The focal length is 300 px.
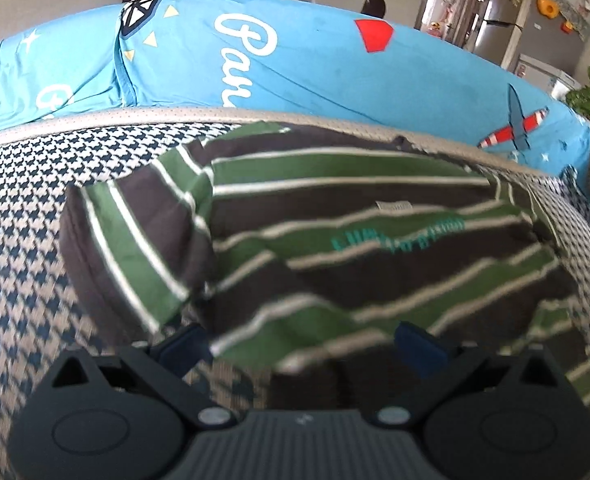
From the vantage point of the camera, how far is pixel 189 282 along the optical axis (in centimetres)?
19.2

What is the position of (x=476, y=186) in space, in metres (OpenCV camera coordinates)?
(0.223, -0.069, 0.324)

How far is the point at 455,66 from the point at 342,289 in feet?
1.33

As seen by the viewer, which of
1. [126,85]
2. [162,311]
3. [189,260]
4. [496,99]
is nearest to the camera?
[162,311]

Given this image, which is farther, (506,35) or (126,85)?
(506,35)

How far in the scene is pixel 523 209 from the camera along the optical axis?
31.6cm

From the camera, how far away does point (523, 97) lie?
0.39 metres

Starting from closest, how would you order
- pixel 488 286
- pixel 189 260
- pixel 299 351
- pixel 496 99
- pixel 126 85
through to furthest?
pixel 299 351, pixel 189 260, pixel 488 286, pixel 126 85, pixel 496 99

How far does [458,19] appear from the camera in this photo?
2.87m

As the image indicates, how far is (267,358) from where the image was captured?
0.514 ft

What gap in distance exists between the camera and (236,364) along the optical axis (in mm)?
165

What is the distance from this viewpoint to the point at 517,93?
38.9 cm

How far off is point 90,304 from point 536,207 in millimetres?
530

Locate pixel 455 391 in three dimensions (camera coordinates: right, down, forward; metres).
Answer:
(0.041, 0.039, 0.063)

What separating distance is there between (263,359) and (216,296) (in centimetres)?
5.6

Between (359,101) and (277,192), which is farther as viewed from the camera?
(359,101)

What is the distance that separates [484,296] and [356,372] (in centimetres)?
15.3

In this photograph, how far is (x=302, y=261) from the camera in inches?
8.82

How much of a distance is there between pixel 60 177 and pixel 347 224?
0.31 m

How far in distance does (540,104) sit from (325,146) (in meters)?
0.48

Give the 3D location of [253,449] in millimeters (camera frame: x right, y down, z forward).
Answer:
(-8, 39, 47)

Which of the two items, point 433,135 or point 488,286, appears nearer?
point 488,286

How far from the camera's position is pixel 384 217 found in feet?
0.87
